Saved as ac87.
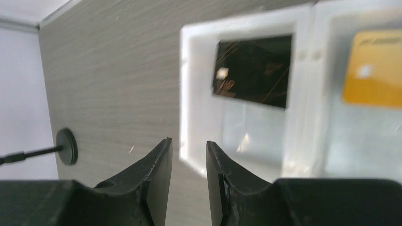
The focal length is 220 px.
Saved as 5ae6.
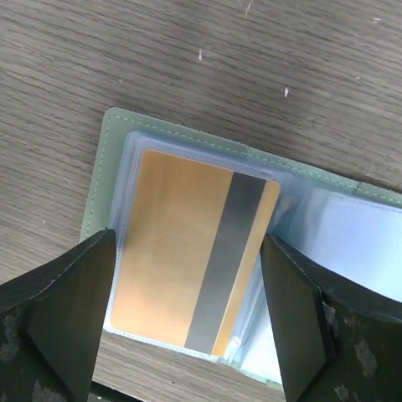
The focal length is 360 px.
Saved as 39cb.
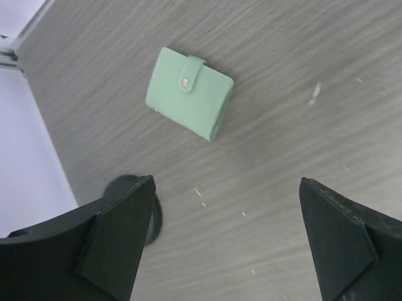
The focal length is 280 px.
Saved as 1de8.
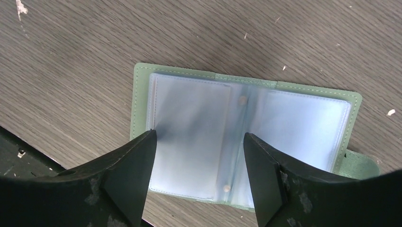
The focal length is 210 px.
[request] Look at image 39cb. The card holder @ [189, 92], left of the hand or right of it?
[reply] left
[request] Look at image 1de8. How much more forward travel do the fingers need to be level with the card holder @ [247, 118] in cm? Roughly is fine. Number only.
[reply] 1
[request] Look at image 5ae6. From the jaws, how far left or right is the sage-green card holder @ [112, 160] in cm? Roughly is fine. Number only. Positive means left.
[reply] 3
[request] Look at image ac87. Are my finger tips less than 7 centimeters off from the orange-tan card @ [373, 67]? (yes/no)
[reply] no
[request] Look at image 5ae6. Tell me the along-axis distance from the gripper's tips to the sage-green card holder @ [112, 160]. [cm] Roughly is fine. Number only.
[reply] 3
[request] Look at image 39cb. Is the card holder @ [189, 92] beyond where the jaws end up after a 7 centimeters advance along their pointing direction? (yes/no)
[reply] yes
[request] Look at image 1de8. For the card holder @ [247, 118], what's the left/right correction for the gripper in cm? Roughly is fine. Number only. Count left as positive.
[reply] -4
